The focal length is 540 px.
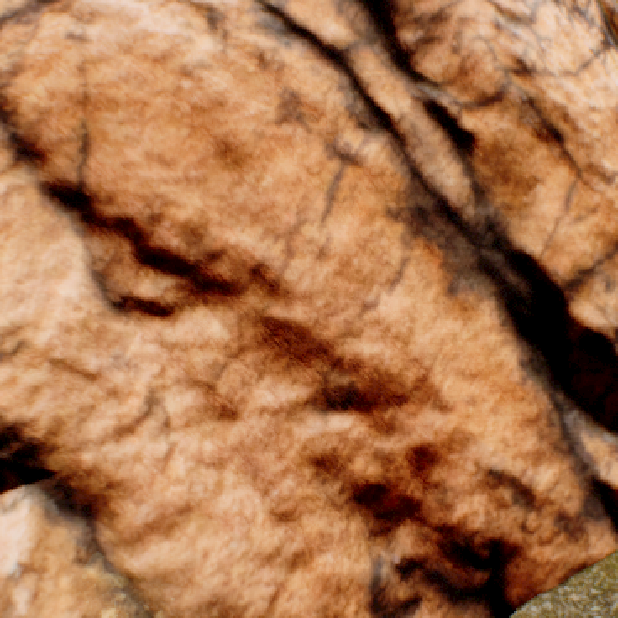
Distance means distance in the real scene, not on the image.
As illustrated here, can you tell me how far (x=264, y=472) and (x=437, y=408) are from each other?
1.68m

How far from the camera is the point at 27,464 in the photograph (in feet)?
12.2

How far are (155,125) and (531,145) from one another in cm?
355

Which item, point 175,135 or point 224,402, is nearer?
point 224,402

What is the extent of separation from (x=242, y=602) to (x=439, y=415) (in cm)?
230

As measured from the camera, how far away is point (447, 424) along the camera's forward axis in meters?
4.82

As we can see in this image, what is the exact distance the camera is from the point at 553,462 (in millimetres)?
5015

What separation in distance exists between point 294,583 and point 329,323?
7.18 ft

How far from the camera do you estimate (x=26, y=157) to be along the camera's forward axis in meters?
4.25

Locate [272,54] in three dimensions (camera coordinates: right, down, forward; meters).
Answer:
(-0.31, -2.23, 5.08)

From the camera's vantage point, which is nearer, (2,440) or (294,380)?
(2,440)

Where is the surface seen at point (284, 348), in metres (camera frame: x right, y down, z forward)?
(-0.20, 0.36, 4.58)

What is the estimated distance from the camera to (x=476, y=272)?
5091 mm

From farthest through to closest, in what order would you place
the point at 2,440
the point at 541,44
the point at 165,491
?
the point at 541,44, the point at 165,491, the point at 2,440

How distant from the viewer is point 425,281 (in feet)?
16.3

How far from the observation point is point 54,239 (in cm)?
416

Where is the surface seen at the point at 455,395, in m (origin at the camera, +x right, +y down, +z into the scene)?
(1.37, 0.82, 4.88)

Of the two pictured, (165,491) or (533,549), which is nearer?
(165,491)

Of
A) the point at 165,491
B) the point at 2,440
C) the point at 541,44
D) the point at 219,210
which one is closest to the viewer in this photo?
the point at 2,440

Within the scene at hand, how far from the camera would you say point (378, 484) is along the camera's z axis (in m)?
4.61

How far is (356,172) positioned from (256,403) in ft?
7.37

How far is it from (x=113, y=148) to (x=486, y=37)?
377 centimetres

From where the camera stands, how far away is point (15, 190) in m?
4.16
